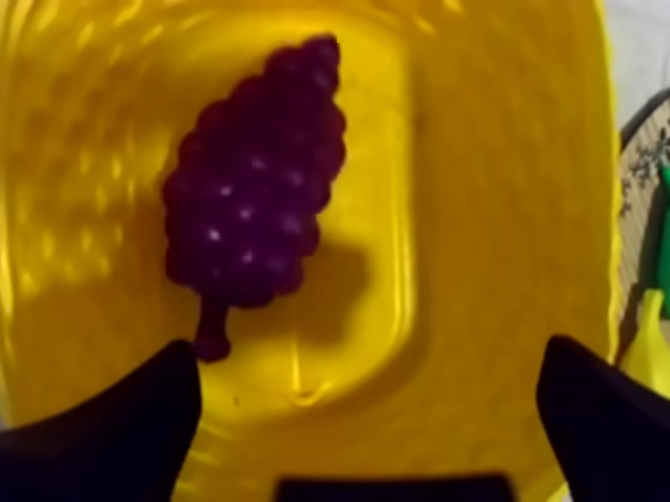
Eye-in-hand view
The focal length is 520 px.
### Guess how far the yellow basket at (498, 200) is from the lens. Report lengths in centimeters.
20.0

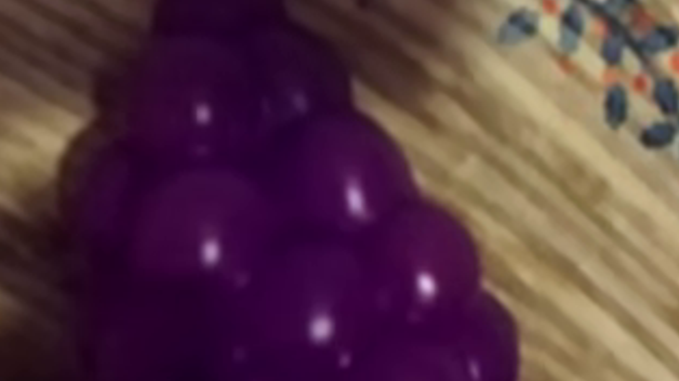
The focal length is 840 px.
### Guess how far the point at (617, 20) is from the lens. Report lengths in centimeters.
14.6

